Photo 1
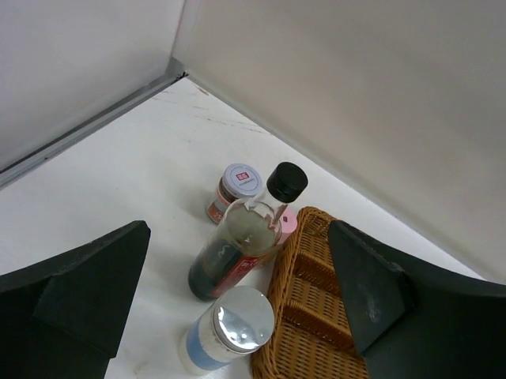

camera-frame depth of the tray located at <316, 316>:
16.2 inches
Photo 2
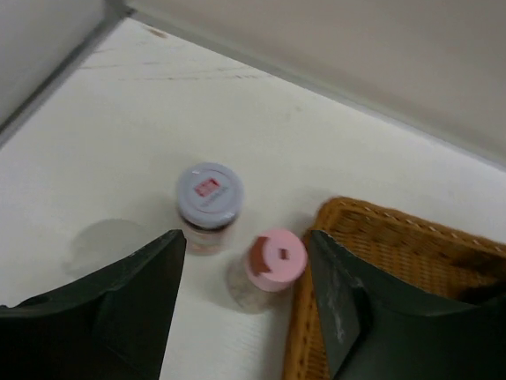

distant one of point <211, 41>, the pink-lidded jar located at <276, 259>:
Point <211, 41>
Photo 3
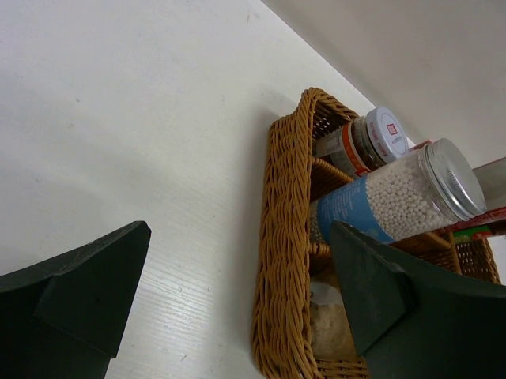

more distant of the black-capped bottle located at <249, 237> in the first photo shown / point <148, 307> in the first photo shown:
Point <148, 307> in the first photo shown
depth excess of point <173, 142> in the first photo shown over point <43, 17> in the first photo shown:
7.7 inches
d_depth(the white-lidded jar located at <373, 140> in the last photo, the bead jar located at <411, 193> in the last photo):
3.1 inches
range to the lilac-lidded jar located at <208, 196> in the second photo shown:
12.2 inches
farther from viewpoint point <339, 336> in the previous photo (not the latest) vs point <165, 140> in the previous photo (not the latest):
Point <165, 140> in the previous photo (not the latest)
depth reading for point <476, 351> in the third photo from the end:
2.3 inches
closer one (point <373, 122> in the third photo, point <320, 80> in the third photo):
Point <373, 122> in the third photo
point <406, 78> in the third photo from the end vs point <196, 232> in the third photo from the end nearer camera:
Point <196, 232> in the third photo from the end
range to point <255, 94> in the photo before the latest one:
19.9 inches
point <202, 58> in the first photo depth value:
28.4 inches
